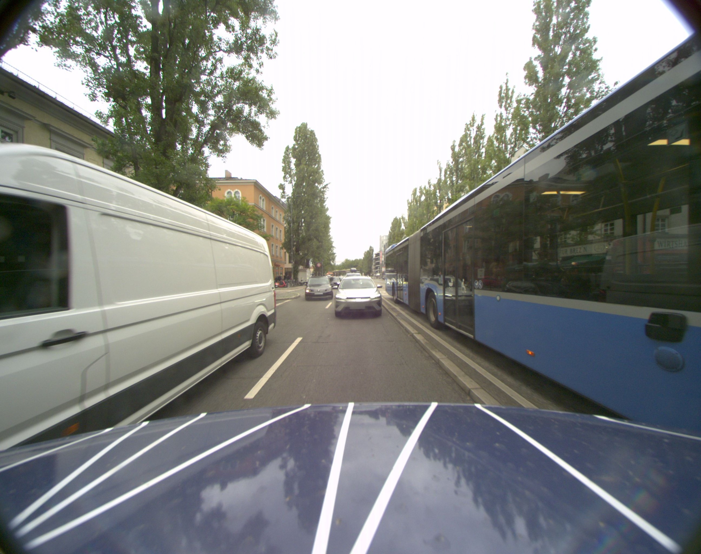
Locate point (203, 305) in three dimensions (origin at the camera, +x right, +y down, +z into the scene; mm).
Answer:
(-1912, 331, 3169)

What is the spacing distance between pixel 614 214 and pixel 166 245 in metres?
6.16

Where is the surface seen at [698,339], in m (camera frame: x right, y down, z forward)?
(1.96, 0.34, 1.39)

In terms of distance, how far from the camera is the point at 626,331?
1.76 metres

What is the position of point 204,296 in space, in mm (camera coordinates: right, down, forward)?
(-1897, 209, 3169)

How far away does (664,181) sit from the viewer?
1.57 m

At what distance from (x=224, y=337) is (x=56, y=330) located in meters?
1.99

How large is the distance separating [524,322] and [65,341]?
4043 millimetres

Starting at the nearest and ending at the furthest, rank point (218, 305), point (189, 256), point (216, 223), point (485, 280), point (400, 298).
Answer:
point (189, 256)
point (218, 305)
point (485, 280)
point (400, 298)
point (216, 223)

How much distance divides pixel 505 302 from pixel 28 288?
177 inches

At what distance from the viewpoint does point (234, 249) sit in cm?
419

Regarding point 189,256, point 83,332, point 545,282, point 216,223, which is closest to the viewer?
point 83,332

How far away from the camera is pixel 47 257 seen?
1613 millimetres

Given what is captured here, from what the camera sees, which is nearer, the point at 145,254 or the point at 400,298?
the point at 145,254

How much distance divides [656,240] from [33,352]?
3969mm

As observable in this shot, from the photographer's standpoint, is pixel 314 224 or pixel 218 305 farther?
pixel 314 224

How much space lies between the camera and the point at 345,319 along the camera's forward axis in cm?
937

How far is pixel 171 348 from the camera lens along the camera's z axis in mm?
2530

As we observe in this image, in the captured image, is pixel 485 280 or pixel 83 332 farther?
pixel 485 280

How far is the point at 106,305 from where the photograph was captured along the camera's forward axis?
1943 mm

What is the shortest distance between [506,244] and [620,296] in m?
3.85

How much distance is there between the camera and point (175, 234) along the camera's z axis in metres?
2.83

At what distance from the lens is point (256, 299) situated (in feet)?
15.7
